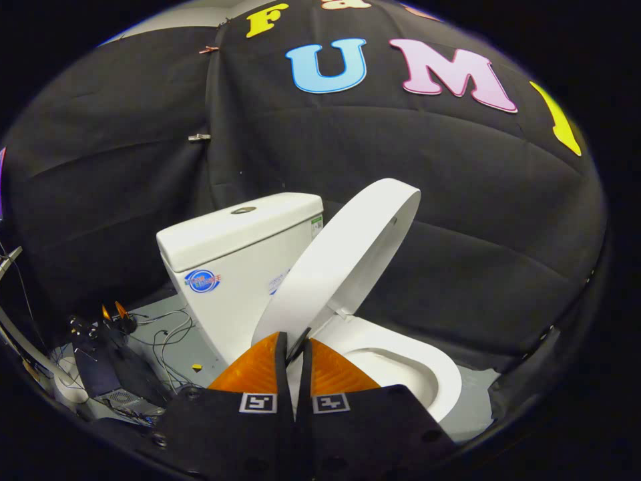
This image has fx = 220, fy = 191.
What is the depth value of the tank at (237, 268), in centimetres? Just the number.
32.5
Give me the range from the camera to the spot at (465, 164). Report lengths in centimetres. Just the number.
45.6
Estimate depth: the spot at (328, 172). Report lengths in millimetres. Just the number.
700
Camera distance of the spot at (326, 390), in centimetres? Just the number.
7.5
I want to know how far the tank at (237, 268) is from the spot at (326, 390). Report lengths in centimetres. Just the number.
28.6
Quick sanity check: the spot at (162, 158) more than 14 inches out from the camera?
Yes.
